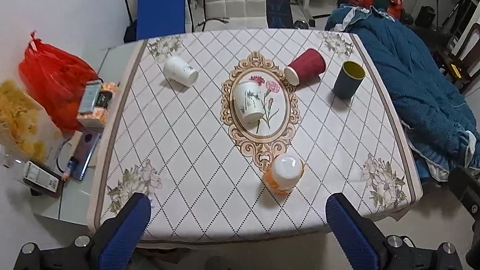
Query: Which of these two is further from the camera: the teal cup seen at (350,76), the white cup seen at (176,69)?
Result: The white cup.
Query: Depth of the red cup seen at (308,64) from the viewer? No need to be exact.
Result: Approx. 60 cm.
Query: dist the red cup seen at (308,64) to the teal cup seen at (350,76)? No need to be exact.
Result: Approx. 13 cm.
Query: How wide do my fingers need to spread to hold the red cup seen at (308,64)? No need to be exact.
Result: Approx. 7 cm.
